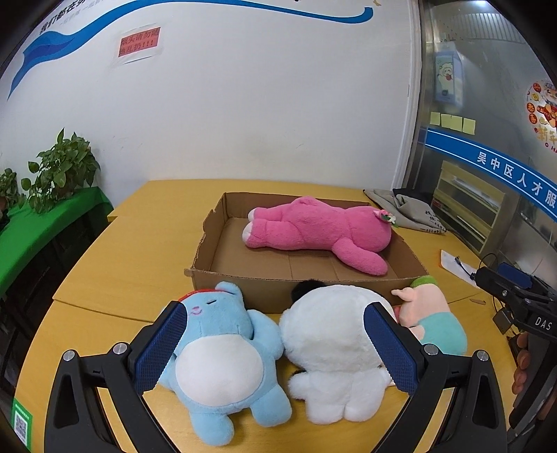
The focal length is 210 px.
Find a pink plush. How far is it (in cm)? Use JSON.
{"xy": [354, 233], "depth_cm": 47.5}
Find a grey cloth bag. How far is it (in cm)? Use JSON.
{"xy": [414, 214], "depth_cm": 74.4}
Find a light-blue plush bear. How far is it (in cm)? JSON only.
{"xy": [221, 368], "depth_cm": 18.5}
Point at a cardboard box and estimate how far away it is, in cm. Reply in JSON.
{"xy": [258, 282], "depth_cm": 30.4}
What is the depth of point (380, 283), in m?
0.33
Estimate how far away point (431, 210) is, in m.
0.81
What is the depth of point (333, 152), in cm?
95.4
